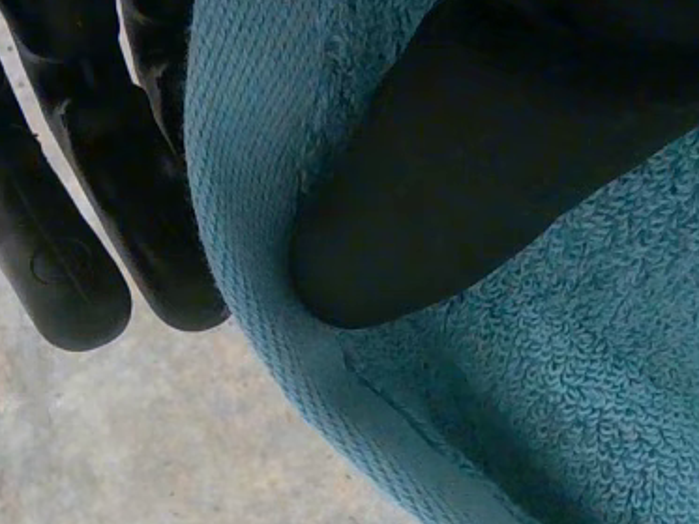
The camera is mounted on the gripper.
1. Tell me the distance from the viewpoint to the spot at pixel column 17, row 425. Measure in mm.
530 millimetres
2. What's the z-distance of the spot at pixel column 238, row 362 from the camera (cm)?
55.6 centimetres
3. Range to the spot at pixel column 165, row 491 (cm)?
53.2 centimetres
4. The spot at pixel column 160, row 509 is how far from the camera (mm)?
529 millimetres
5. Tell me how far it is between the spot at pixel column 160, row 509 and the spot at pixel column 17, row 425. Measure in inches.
5.0 inches
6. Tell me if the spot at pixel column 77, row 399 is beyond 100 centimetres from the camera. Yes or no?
No
